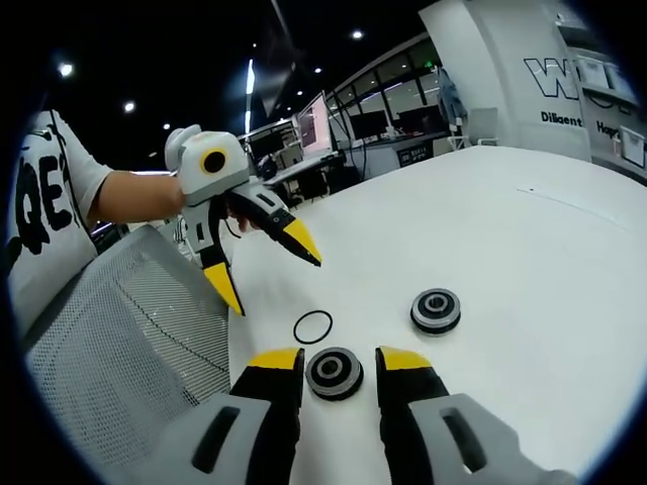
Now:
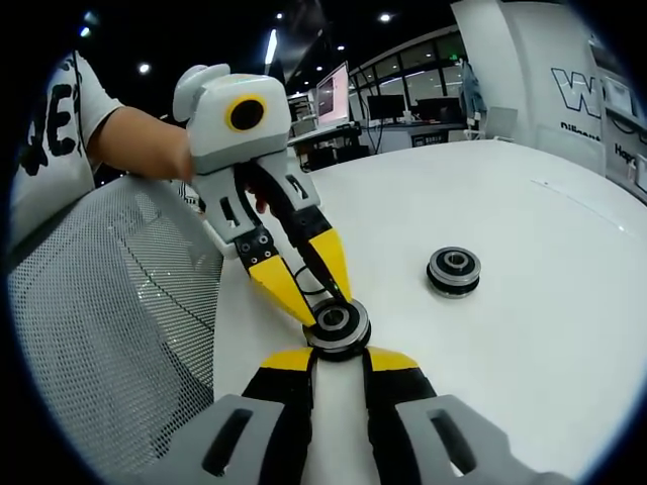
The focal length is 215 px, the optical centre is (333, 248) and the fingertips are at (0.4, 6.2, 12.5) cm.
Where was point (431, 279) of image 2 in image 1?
[414, 323]
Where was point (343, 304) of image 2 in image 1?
[336, 354]
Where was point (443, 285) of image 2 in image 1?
[426, 328]
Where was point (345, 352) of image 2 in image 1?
[344, 394]
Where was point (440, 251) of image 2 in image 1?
[421, 295]
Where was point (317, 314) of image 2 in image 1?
[317, 364]
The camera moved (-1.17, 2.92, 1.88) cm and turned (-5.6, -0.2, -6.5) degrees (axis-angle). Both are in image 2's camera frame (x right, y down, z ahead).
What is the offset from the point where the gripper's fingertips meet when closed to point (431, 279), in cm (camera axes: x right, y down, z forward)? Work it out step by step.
In image 1: (414, 323)
Lens distortion: too large to triangulate
Estimated depth ≈ 14.8 cm
Right of the camera ≈ 7.3 cm
Down from the camera ≈ 2.3 cm
Offset = (right, down, depth) − fingertips = (7.3, 2.3, 14.8) − (0.4, 6.2, 12.5) = (6.9, -3.9, 2.3) cm
Would the fingertips close on that exact spot? no
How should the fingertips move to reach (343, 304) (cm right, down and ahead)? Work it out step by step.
In image 1: (336, 354)
Lens distortion: too large to triangulate
Estimated depth ≈ 13.3 cm
Right of the camera = (x − centre x) × depth ÷ focal length = (343 − 333) × 13.3 ÷ 215 = 0.6 cm
Down from the camera = (y − centre y) × depth ÷ focal length = (304 − 248) × 13.3 ÷ 215 = 3.5 cm
Offset = (right, down, depth) − fingertips = (0.6, 3.5, 13.3) − (0.4, 6.2, 12.5) = (0.2, -2.7, 0.8) cm
Would the fingertips close on that exact spot? no
